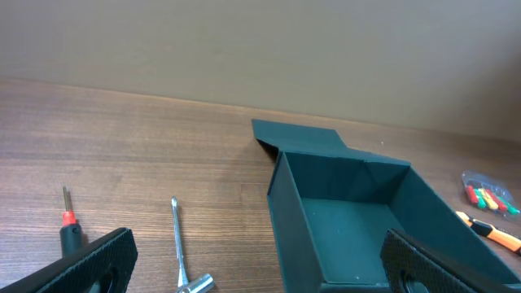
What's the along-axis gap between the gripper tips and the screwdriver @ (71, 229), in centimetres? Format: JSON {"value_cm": 12.4}
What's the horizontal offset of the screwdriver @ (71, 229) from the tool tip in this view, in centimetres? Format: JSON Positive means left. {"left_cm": 18.5}
